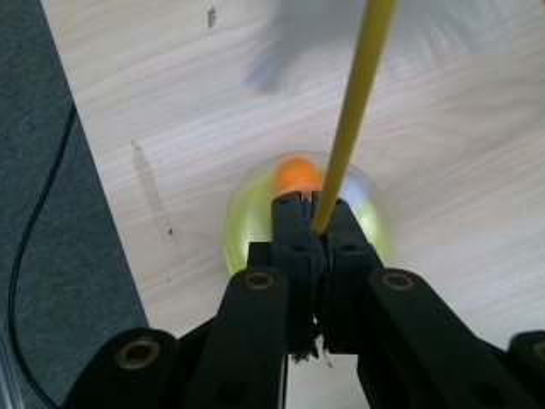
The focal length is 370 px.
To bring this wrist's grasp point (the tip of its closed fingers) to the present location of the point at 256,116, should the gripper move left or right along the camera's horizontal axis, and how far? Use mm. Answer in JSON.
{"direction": "left", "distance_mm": 21}

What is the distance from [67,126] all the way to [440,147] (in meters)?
0.953

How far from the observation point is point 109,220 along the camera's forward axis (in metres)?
0.913

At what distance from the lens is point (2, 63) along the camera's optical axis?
96.4cm

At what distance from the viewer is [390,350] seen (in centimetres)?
6.2

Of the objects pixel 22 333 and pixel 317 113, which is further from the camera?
pixel 22 333

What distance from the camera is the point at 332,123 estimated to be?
24.8 cm

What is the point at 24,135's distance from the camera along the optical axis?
945mm

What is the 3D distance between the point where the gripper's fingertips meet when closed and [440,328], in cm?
5.8

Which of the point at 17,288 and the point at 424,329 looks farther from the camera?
the point at 17,288

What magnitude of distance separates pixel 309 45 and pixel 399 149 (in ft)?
0.309

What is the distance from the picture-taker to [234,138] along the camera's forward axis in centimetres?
25.2

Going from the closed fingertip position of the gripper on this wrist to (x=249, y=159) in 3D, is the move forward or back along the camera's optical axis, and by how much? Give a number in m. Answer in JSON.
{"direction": "forward", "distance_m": 0.137}

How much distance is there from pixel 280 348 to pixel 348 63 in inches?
9.17

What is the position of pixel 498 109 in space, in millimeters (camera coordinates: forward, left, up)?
(242, -149, 63)

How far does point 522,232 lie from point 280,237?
8.38 inches

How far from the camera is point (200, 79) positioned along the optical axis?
0.257 m

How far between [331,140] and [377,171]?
0.037m

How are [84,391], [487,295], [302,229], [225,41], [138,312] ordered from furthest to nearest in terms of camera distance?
[138,312] > [225,41] > [487,295] > [302,229] > [84,391]

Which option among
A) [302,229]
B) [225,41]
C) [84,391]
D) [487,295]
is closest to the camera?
[84,391]

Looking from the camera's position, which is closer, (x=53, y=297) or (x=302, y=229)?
(x=302, y=229)

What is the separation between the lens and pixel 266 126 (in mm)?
251

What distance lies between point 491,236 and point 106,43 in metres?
0.294

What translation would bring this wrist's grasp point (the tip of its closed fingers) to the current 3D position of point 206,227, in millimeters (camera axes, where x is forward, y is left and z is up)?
(135, 54, -8)

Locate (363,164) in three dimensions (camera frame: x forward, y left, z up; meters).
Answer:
(0.245, -0.060, 0.027)

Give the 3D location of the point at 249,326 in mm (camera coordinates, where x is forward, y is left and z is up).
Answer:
(62, 4, -20)

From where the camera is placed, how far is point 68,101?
94.2cm
